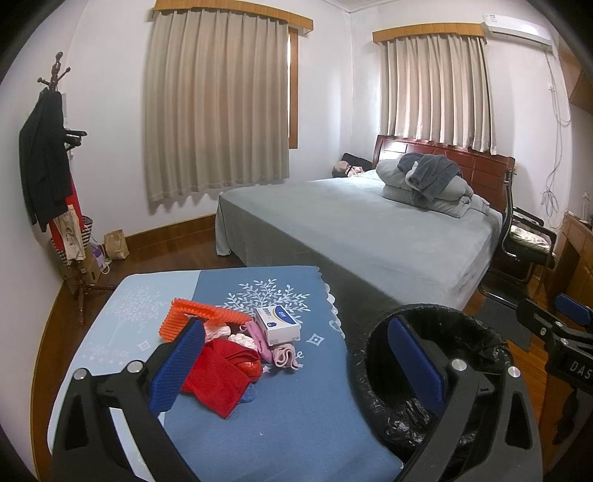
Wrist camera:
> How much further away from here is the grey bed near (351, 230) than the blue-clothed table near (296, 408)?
The difference in camera distance, the grey bed near (351, 230) minus the blue-clothed table near (296, 408), is 0.73 metres.
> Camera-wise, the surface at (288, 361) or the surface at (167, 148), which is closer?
Checking the surface at (288, 361) against the surface at (167, 148), the one with less depth is the surface at (288, 361).
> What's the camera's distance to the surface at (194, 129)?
From where the picture was taken, the surface at (194, 129) is about 1.72 metres away.
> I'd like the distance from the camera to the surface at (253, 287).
The surface at (253, 287) has a depth from the camera of 0.55 metres.
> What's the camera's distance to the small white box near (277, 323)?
The small white box near (277, 323) lies at roughly 0.37 metres from the camera.
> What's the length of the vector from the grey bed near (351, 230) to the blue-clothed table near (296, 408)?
Going straight from the grey bed near (351, 230) to the blue-clothed table near (296, 408) covers 0.84 metres.
